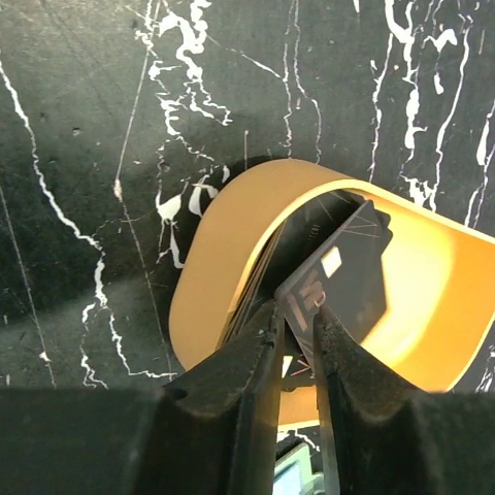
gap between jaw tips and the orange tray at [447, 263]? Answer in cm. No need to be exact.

15 centimeters

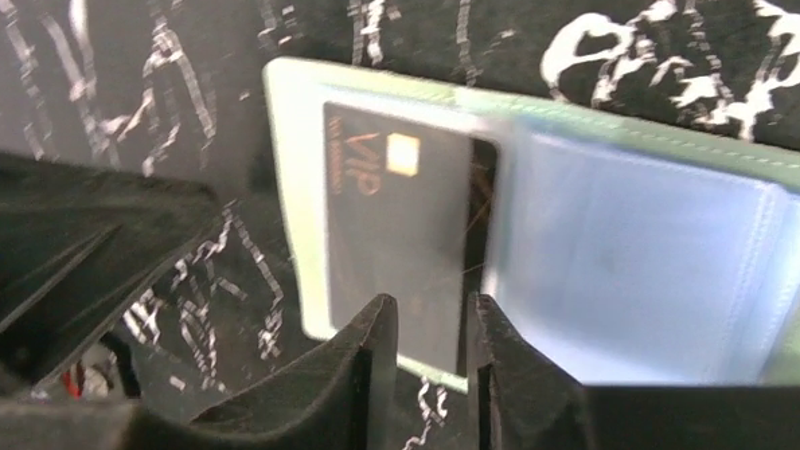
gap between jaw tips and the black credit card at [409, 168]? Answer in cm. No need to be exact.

4 centimeters

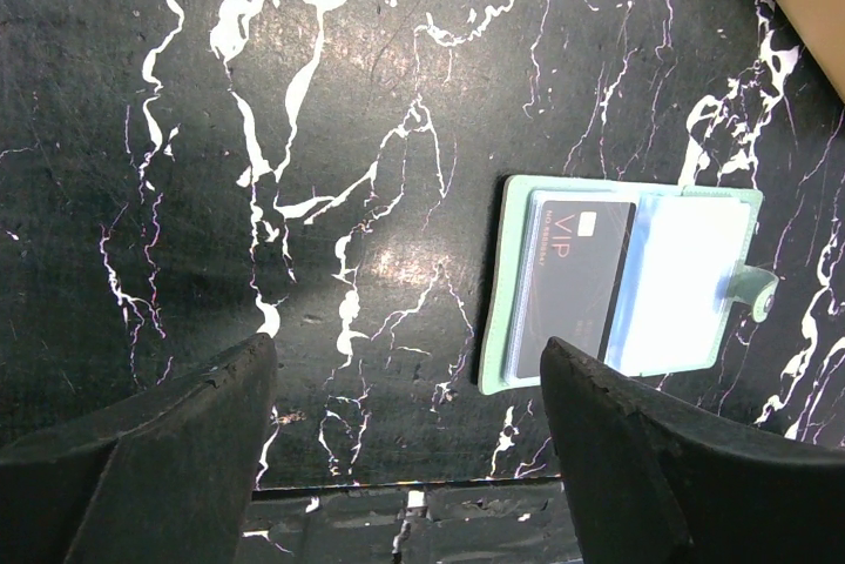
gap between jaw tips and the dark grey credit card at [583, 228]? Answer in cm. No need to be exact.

12 centimeters

